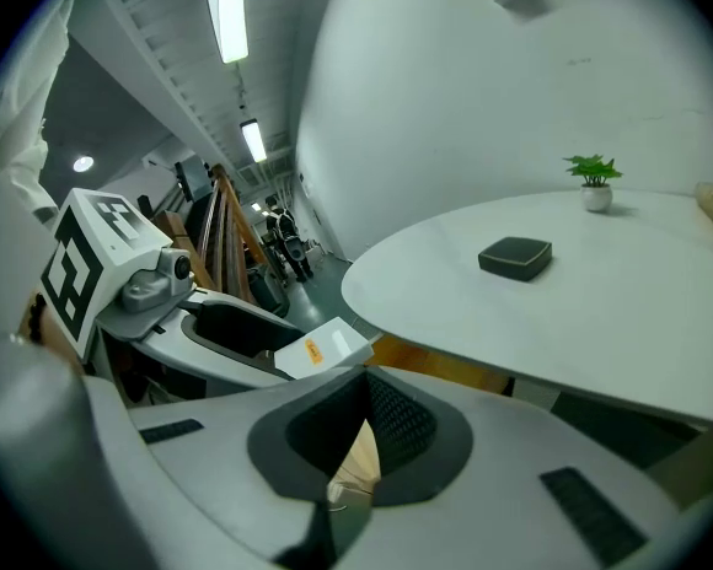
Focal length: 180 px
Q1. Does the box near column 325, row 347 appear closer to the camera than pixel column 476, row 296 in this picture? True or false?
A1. true

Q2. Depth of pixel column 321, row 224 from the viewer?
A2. Its depth is about 410.9 centimetres.

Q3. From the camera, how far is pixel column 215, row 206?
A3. Somewhere near 187.8 centimetres.

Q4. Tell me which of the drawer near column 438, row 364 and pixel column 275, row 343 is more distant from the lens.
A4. The drawer near column 438, row 364 sits farther back.

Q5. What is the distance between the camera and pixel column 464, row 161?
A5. I'd say 56.8 centimetres.

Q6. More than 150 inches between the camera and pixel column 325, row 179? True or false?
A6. false

